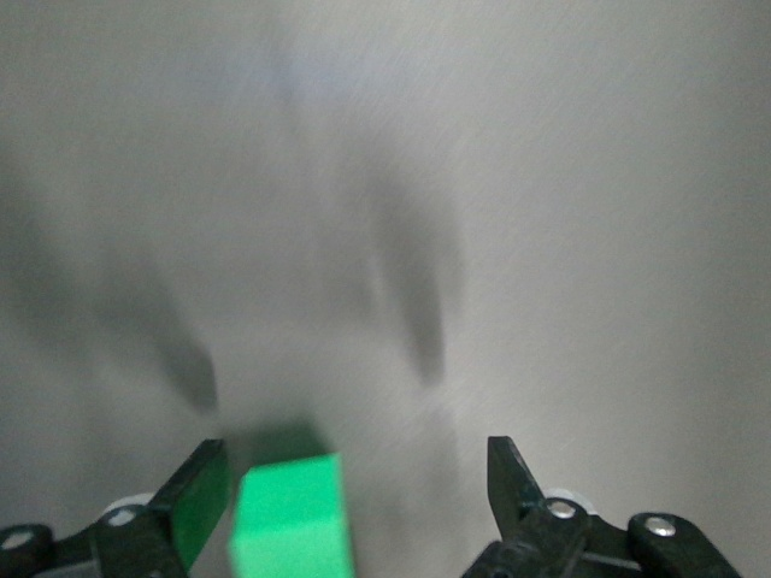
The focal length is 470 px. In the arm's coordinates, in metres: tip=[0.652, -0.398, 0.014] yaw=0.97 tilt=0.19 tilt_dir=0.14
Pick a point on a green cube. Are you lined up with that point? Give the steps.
Green cube: at (293, 518)
Going straight down, the gripper lands at: (356, 439)
Error right in the image ≈ -0.022 m
Error up in the image ≈ -0.003 m
Image right, in the arm's axes = (cos(yaw), sin(yaw)) = (cos(0.97), sin(0.97)) = (0.565, 0.825)
Image up, in the arm's axes = (-sin(yaw), cos(yaw)) = (-0.825, 0.565)
Move = error right × image right + error up × image up = -0.022 × (0.565, 0.825) + (-0.003) × (-0.825, 0.565) = (-0.010, -0.020) m
Goal = tip + move = (0.652, -0.398) + (-0.010, -0.020) = (0.642, -0.418) m
Length of the move = √((-0.010)² + (-0.020)²) = 0.022 m
Lined up (within 0.02 m)? 0.022 ≥ 0.02, so no
